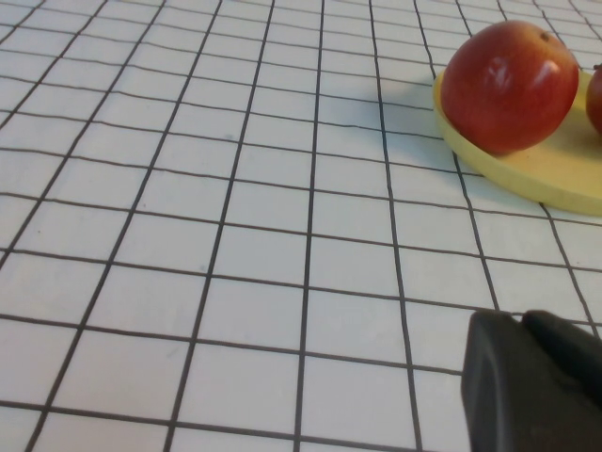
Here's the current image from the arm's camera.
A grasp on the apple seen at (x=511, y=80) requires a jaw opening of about 80 millimetres.
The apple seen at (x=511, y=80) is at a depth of 349 millimetres.
